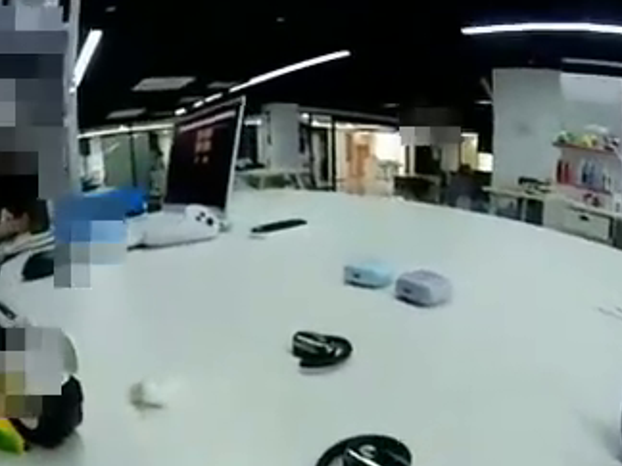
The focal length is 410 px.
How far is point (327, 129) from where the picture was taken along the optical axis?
19.054 feet

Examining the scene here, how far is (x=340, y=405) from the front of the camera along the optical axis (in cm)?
20.6

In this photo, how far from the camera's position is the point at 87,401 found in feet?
0.67

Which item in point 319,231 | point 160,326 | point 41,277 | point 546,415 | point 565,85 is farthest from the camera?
point 565,85

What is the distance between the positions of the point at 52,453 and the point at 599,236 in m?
2.96

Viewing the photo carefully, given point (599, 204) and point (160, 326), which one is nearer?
point (160, 326)

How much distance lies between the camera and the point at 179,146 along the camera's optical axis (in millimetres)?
951

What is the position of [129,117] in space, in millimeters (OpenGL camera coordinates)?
(-2626, 1880, -5537)

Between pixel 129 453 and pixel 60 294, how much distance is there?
0.34 m

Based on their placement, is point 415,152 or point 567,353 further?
point 415,152

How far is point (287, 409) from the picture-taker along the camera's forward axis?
0.20m

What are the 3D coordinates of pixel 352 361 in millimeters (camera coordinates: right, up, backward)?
(28, -84, -256)

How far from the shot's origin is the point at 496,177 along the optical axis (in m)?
5.00

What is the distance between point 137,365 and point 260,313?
121 mm

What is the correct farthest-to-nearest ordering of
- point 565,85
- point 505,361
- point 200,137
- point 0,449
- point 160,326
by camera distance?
point 565,85, point 200,137, point 160,326, point 505,361, point 0,449

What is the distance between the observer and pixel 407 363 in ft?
0.83

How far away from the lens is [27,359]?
0.17 meters

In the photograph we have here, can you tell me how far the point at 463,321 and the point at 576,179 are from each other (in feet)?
12.28

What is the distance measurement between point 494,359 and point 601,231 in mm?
2694

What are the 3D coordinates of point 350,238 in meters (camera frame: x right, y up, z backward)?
(0.063, -0.009, -0.660)

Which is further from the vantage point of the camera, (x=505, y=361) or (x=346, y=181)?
(x=346, y=181)

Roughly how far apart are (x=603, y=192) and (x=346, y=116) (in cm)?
370.0

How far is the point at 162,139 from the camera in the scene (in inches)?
220.78
